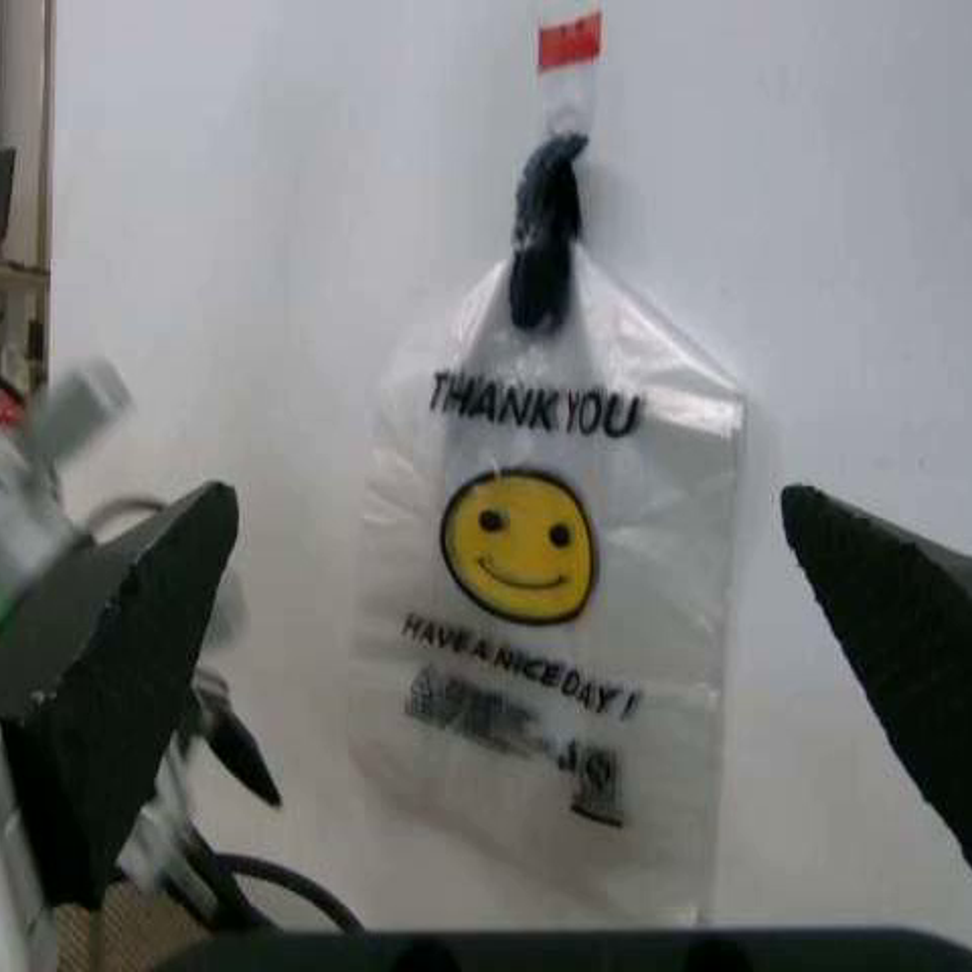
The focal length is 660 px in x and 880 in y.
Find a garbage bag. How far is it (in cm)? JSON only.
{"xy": [557, 586], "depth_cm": 48.1}
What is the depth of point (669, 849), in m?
0.447
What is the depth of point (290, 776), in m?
0.665
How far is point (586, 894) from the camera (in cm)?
48.3
